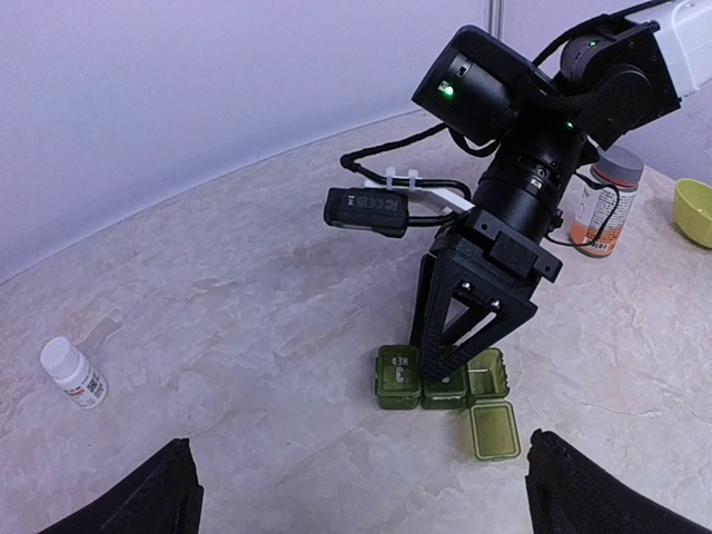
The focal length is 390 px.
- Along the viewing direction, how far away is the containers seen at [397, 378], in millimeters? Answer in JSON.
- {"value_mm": 245}
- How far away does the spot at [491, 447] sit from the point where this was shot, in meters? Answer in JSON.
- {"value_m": 0.211}
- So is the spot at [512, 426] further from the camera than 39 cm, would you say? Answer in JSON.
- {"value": false}
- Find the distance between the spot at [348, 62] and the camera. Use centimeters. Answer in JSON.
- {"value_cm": 58.3}
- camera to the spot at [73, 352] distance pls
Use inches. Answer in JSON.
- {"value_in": 9.3}
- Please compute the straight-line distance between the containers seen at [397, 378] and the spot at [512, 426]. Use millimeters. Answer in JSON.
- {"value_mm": 80}
